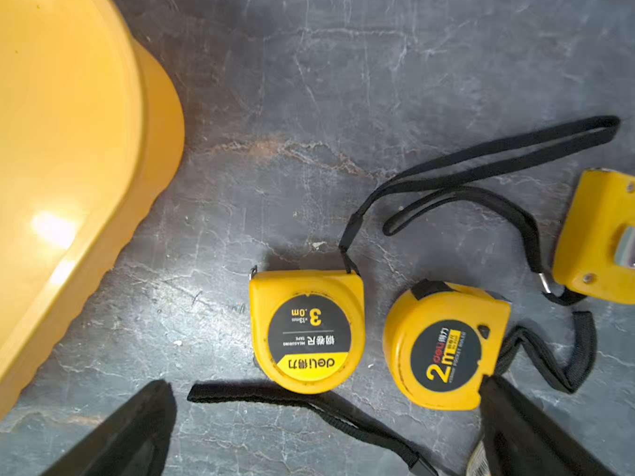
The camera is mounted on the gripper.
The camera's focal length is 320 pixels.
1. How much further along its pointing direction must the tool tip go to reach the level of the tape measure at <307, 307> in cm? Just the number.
5.2
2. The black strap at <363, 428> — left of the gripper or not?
no
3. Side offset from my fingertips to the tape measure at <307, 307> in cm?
left 0.9
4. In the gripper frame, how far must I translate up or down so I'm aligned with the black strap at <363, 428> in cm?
down 9.3
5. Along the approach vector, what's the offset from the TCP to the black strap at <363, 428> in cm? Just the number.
5.3
